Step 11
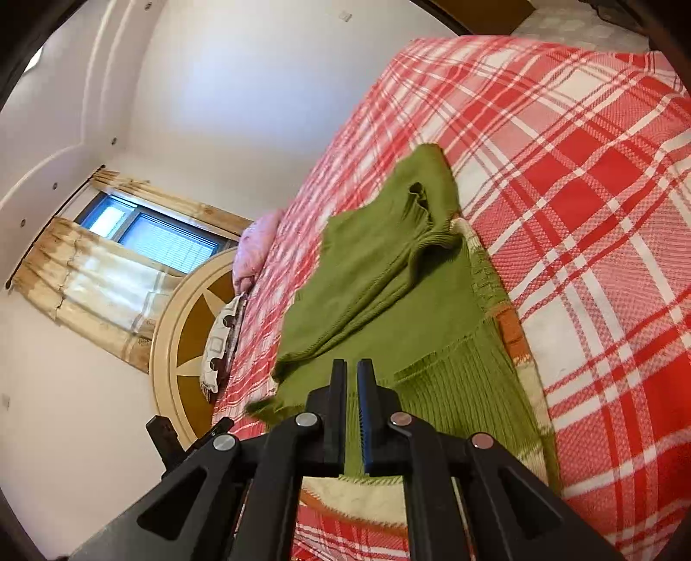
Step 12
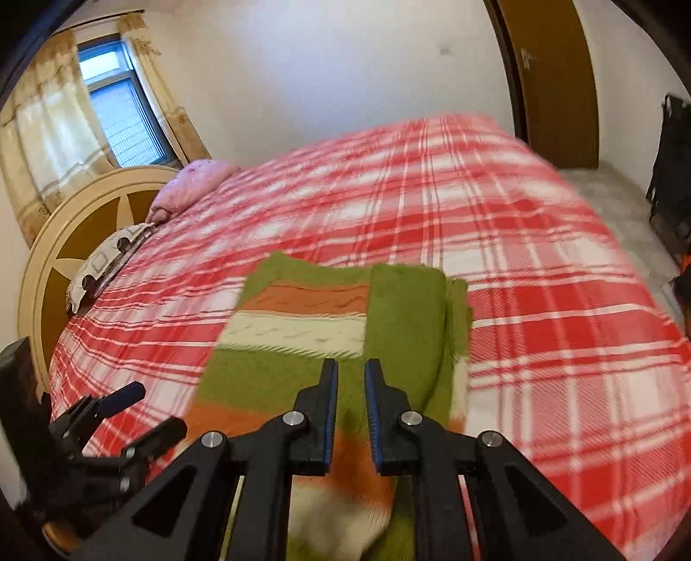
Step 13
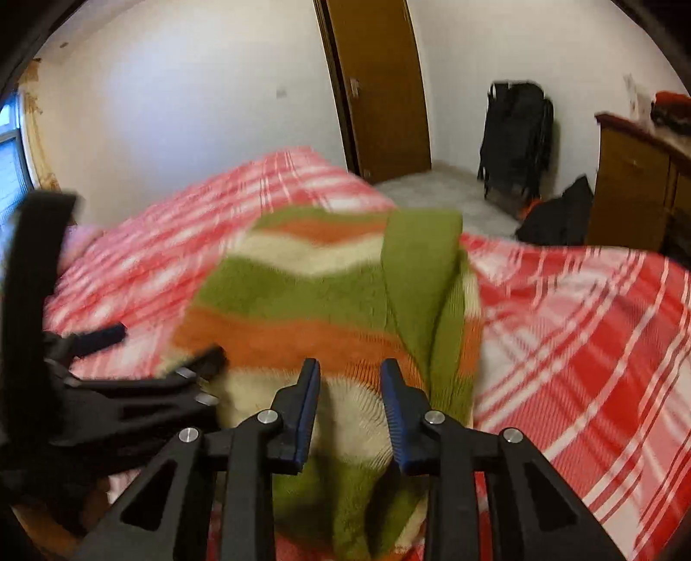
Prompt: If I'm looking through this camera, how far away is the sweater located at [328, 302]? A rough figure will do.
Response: about 0.17 m

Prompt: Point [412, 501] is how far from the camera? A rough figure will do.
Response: about 0.09 m

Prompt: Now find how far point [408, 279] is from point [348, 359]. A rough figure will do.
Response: about 0.06 m

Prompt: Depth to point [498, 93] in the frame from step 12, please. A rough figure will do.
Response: about 1.28 m

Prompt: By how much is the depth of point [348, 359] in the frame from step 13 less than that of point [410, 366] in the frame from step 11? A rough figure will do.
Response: 0.05 m

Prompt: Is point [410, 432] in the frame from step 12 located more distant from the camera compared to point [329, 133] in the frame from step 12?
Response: no

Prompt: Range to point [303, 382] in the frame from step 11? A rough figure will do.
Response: about 0.36 m

